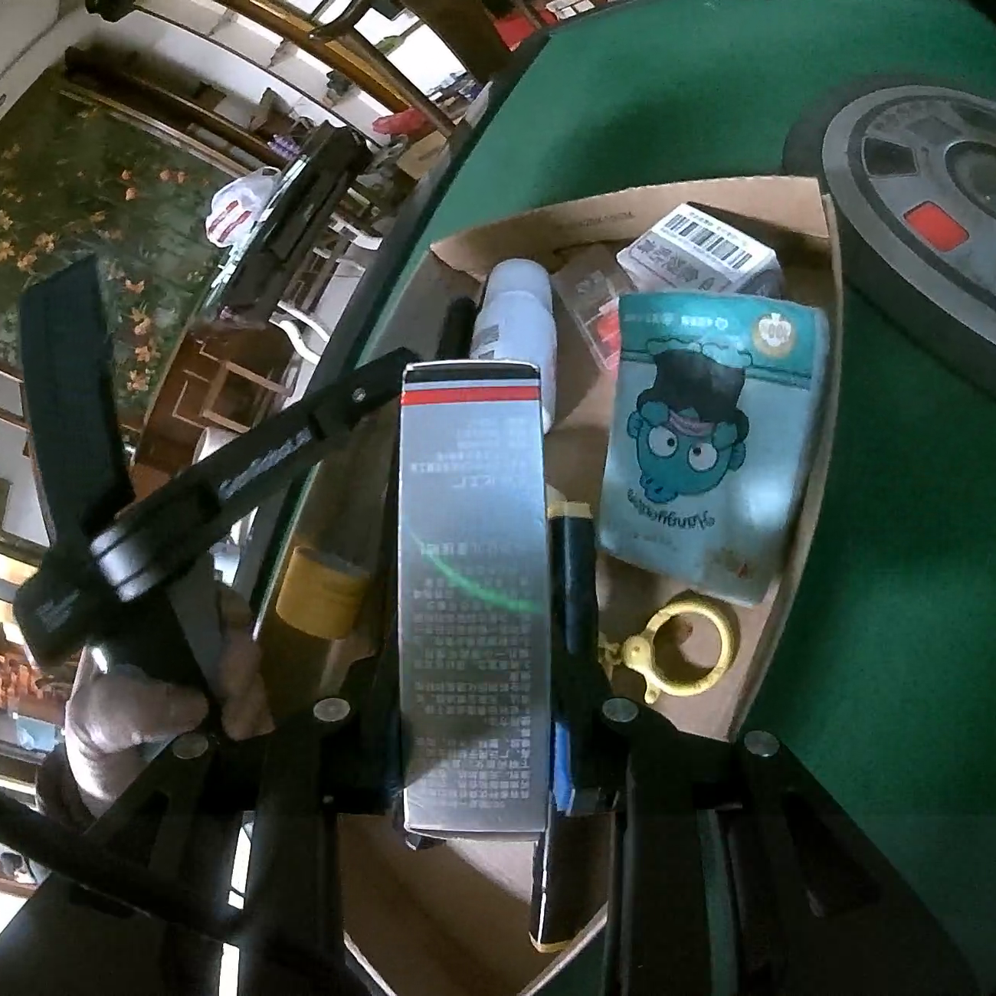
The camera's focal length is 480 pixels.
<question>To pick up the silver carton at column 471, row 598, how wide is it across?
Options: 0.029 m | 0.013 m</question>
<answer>0.029 m</answer>
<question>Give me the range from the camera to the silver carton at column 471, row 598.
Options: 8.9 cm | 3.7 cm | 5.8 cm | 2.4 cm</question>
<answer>8.9 cm</answer>
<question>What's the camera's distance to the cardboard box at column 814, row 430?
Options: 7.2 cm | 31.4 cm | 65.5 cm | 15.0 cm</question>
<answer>7.2 cm</answer>
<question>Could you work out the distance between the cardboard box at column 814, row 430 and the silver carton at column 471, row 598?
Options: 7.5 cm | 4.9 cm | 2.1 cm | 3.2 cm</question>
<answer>7.5 cm</answer>
